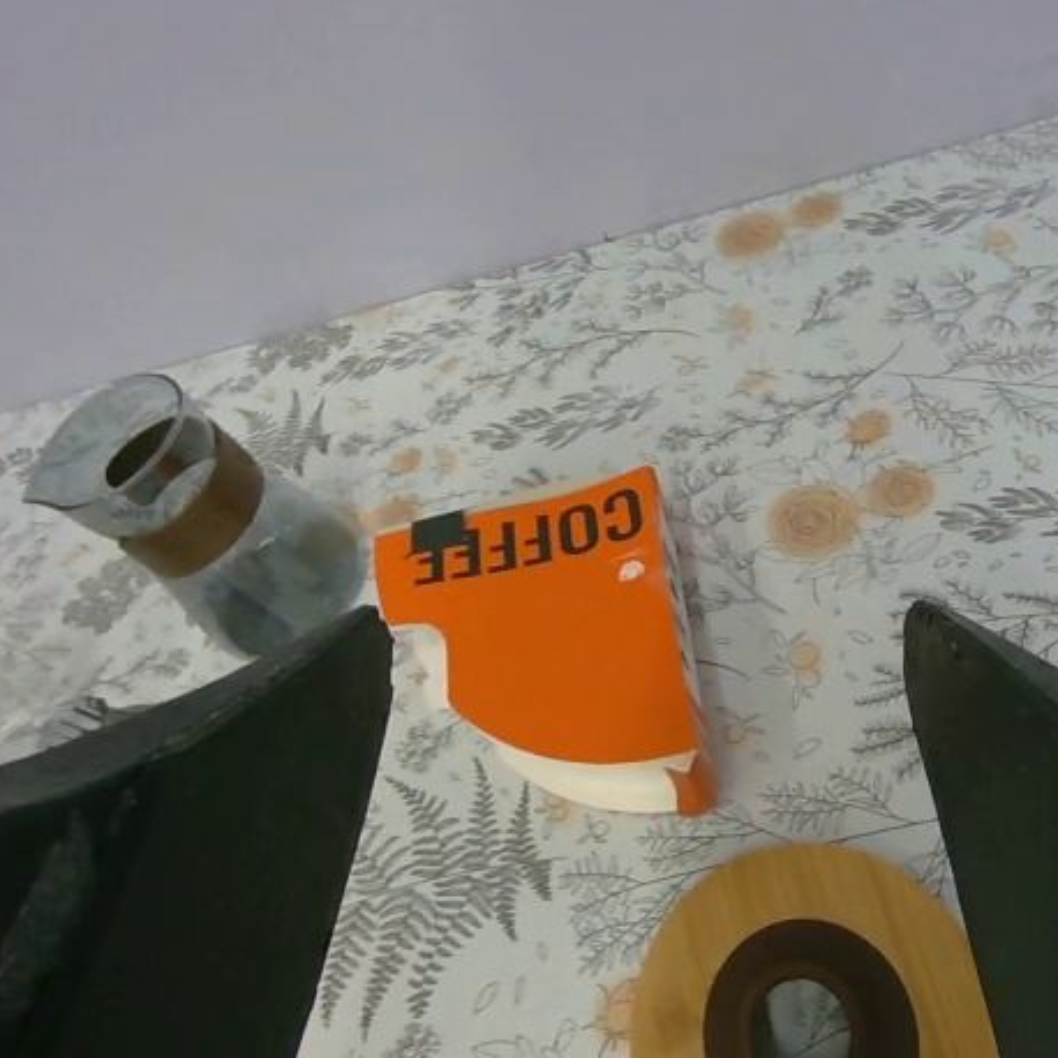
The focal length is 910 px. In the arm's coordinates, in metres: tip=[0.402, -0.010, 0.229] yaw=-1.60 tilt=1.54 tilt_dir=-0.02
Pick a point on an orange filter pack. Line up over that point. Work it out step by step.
Orange filter pack: at (539, 601)
Going straight down, the gripper lands at: (830, 929)
Error right in the image ≈ -0.093 m
Error up in the image ≈ 0.118 m
Image right, in the arm's axes = (cos(yaw), sin(yaw)) = (cos(-1.60), sin(-1.60)) = (-0.029, -1.000)
Image up, in the arm's axes = (-sin(yaw), cos(yaw)) = (1.000, -0.029)
Move = error right · image right + error up · image up = -0.093 · (-0.029, -1.000) + 0.118 · (1.000, -0.029) = (0.121, 0.090) m
New position = tip + move = (0.402, -0.010) + (0.121, 0.090) = (0.523, 0.080) m
Length of the move = √(0.121² + 0.090²) = 0.151 m
Lined up before moving (within 0.02 m)? 0.151 ≥ 0.02, so no
